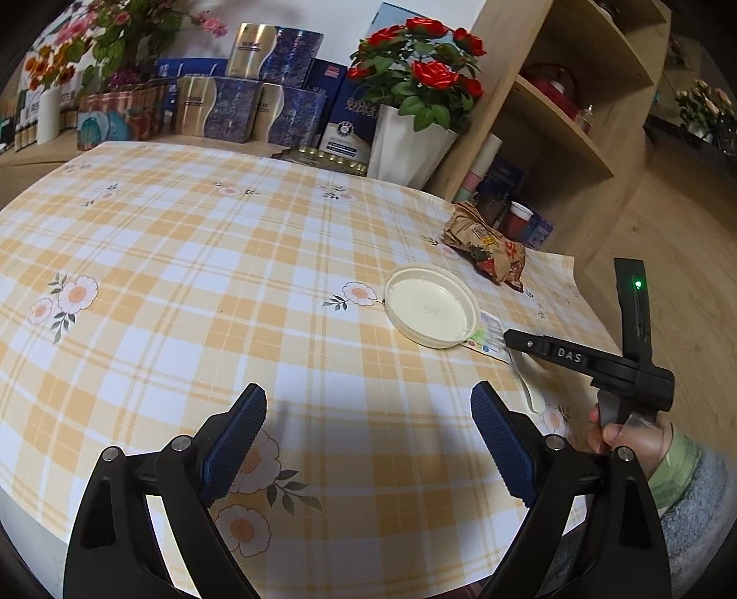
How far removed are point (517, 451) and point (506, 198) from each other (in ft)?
3.179

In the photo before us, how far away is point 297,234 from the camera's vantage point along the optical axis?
284 millimetres

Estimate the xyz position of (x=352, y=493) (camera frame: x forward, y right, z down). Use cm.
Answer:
(12.4, -0.7, 9.7)

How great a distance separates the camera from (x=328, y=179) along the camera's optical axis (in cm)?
44.4

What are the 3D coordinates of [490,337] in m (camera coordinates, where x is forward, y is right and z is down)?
(0.276, 0.130, 0.033)

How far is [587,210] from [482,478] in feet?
2.616

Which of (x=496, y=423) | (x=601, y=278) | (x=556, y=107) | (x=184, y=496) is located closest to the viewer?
(x=184, y=496)

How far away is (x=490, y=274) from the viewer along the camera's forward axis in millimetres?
402

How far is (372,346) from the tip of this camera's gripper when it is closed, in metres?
0.078

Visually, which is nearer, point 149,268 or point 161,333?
point 161,333

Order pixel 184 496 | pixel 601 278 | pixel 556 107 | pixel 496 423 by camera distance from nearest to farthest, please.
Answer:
pixel 184 496 < pixel 496 423 < pixel 556 107 < pixel 601 278

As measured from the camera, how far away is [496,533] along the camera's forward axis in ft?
0.403

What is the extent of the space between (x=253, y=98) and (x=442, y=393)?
70.9 cm

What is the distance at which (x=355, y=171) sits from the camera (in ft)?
2.138

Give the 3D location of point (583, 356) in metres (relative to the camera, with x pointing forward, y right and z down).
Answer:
(0.159, 0.157, 0.036)

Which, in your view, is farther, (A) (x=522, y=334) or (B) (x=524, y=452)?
(A) (x=522, y=334)

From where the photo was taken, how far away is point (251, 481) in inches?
4.35

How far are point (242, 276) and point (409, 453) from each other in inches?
6.93

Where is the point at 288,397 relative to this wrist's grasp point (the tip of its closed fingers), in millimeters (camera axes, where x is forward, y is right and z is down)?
(23, -45, 18)

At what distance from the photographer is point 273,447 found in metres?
0.128

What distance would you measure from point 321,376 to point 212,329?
0.078 m

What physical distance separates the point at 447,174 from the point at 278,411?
576 mm

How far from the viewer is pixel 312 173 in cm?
44.3

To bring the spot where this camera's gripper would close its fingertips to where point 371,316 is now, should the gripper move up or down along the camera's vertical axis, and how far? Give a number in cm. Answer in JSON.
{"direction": "up", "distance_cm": 2.6}

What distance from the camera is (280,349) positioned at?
6.89 inches

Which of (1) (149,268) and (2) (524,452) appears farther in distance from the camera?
(1) (149,268)

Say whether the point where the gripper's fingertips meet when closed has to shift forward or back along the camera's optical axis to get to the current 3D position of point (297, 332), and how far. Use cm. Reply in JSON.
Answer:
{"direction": "forward", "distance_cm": 6.0}
